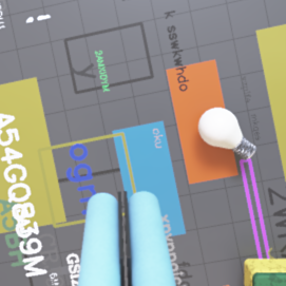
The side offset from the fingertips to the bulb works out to 0.066 m right.
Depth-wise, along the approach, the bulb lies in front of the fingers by 0.090 m.
